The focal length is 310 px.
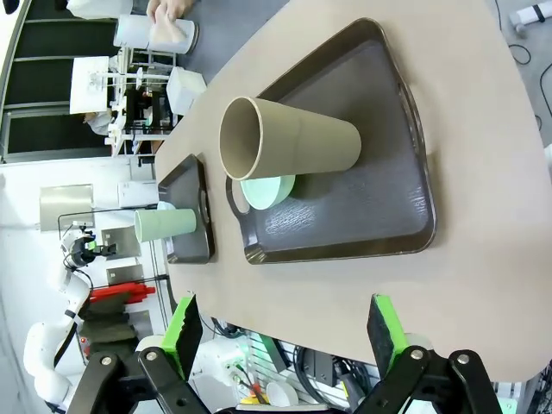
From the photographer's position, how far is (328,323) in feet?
1.514

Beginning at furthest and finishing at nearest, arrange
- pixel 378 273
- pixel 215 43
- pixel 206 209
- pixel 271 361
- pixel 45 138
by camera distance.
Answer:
1. pixel 45 138
2. pixel 215 43
3. pixel 271 361
4. pixel 206 209
5. pixel 378 273

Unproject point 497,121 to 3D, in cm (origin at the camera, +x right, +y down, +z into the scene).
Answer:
(20.9, -9.0, 24.1)

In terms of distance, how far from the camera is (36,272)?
3.280m

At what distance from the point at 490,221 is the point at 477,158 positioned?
0.209 ft

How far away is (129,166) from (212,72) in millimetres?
2355

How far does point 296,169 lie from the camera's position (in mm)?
325

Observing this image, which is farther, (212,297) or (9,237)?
(9,237)

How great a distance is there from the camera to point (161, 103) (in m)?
3.011

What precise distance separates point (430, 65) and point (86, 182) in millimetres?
4591

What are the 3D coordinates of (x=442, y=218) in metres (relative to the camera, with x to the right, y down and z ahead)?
(0.173, 0.005, 0.304)

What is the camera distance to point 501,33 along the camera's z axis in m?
0.215

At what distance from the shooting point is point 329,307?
458 millimetres

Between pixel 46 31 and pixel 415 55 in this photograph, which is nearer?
pixel 415 55

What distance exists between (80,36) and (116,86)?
2.153 m

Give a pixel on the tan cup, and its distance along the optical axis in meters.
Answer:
[289,142], 0.295 meters

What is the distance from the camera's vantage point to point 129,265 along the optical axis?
401.3cm

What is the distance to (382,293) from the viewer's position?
37.7 centimetres
